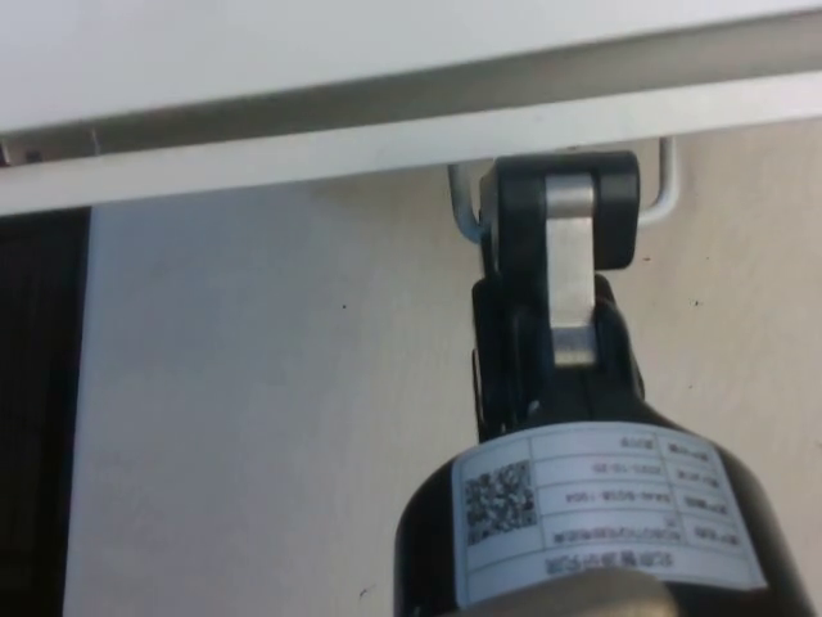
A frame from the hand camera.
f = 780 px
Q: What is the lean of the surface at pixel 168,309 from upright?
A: 90°
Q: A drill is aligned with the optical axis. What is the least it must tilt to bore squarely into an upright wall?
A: 78°
